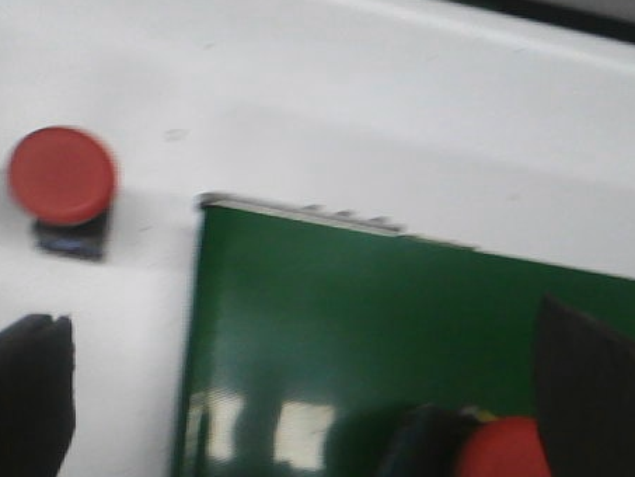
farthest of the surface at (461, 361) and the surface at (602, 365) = surface at (461, 361)
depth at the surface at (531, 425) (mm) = 193
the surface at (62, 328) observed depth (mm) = 108
